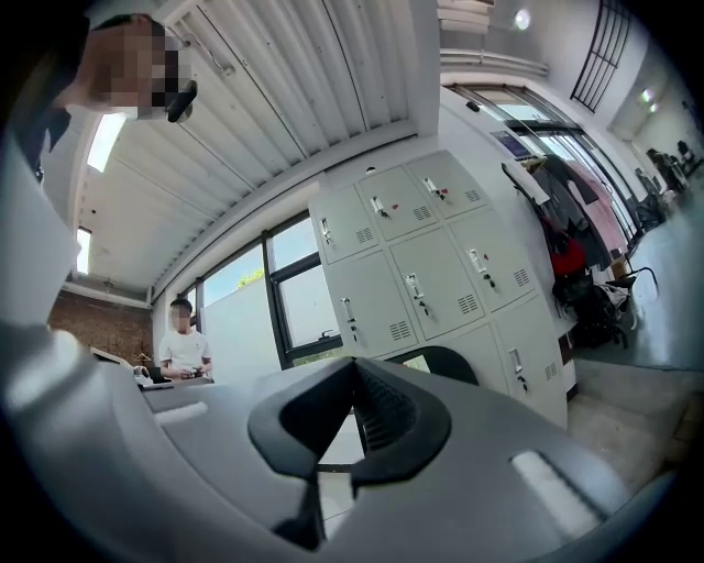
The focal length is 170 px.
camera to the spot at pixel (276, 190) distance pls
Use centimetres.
162.3 cm
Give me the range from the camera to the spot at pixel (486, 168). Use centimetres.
112.0 cm
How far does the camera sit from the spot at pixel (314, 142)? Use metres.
1.445 m
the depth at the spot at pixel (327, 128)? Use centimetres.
133.7 cm
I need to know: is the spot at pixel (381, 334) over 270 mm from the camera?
yes
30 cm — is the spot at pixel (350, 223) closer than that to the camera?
no
